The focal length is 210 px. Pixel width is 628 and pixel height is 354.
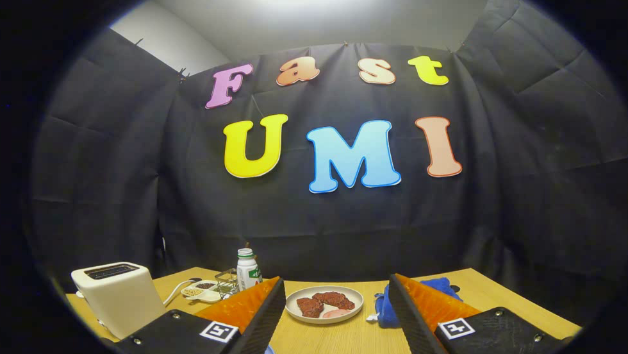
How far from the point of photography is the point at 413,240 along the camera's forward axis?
70.7 cm

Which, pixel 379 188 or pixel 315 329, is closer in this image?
pixel 315 329

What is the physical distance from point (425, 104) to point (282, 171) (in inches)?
29.27

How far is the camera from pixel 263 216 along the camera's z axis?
843 millimetres

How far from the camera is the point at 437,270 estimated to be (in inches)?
25.74

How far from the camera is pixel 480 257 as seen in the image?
0.60 metres

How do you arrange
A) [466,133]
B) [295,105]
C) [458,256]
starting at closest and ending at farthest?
[458,256], [466,133], [295,105]

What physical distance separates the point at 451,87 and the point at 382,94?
1.268ft

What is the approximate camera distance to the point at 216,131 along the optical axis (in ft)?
3.33

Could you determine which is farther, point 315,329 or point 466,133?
point 466,133

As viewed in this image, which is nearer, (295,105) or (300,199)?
(300,199)

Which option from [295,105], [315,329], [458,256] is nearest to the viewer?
[315,329]

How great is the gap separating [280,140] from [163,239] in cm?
92.2

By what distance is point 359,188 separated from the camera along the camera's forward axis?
2.623 ft

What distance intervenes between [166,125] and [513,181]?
1853mm

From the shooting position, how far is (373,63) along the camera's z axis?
95.6cm

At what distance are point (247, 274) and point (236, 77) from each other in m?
1.23

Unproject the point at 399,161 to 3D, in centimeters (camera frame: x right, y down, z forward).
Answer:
(34.0, -7.5, 79.2)

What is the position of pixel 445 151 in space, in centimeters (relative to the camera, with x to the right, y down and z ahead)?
(54.0, -13.5, 74.7)

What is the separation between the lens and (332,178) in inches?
32.77

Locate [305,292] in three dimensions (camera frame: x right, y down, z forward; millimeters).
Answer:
(-32, 386, 530)

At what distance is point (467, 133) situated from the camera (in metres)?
0.73

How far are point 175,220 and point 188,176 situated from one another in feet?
0.90
